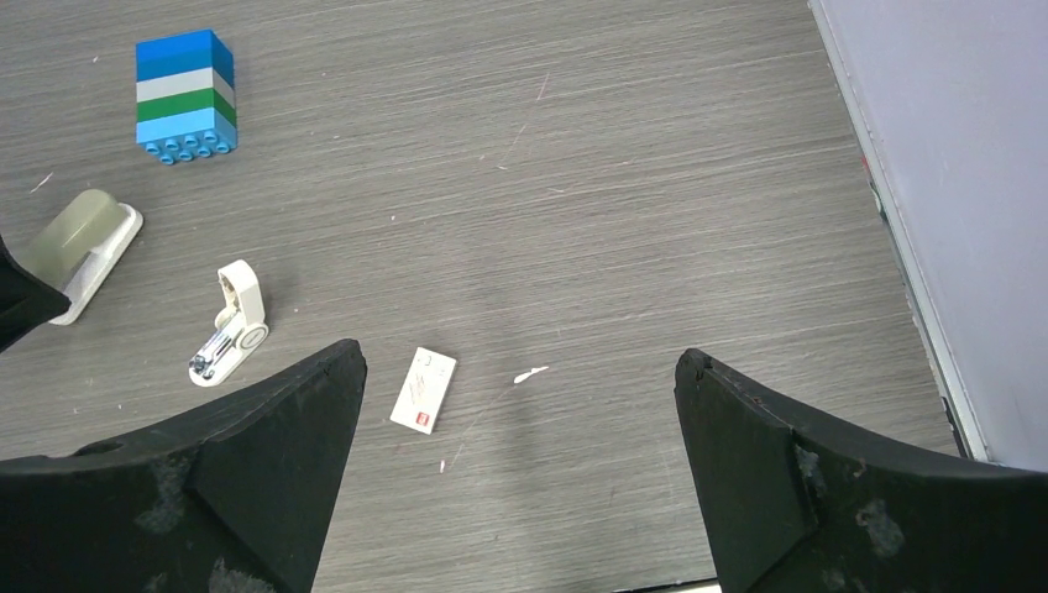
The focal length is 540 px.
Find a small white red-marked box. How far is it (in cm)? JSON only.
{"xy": [424, 389], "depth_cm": 37.3}
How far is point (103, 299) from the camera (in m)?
0.420
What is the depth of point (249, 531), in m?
0.090
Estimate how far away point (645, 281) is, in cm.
40.1
